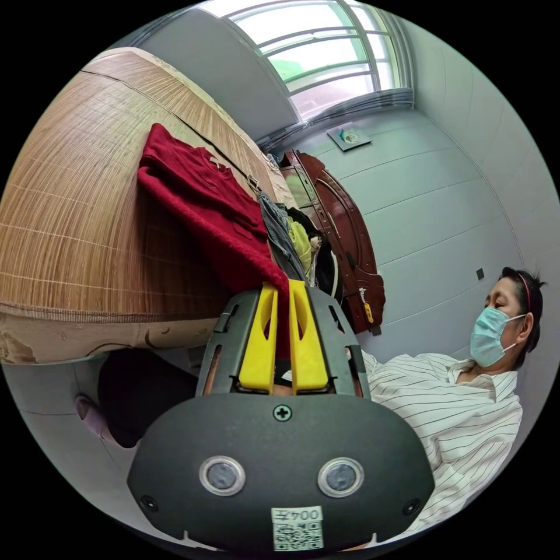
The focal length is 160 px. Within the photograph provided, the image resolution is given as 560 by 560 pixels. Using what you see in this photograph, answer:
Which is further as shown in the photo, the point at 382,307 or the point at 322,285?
the point at 382,307

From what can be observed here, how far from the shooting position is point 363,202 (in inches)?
68.26

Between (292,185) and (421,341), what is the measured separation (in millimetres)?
2423

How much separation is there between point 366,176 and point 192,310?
241.4 cm

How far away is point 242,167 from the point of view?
0.881m

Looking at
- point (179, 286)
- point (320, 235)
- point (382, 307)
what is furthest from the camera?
point (382, 307)

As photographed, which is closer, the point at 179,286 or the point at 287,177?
the point at 179,286

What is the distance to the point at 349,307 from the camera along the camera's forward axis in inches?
59.60

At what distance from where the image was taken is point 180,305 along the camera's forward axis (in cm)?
30.1

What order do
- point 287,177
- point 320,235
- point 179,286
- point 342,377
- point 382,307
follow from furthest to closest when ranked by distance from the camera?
point 287,177, point 382,307, point 320,235, point 179,286, point 342,377

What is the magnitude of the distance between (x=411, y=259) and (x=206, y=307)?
1976 mm

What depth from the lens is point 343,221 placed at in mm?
1750

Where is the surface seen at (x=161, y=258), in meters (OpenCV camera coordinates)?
(-0.252, -0.054, 0.289)

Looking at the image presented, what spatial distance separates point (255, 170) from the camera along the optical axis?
112.2cm

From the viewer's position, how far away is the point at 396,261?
60.56 inches

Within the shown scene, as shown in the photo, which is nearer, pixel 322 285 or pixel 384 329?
pixel 322 285

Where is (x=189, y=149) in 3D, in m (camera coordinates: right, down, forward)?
(-0.350, -0.509, 0.434)

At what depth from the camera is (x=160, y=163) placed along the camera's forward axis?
283 mm

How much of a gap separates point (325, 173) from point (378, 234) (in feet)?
3.637

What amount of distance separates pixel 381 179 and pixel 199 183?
221.3 centimetres

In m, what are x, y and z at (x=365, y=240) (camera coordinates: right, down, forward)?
(0.923, -0.483, 1.641)

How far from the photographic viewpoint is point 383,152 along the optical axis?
1.597 meters

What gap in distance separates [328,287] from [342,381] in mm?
988
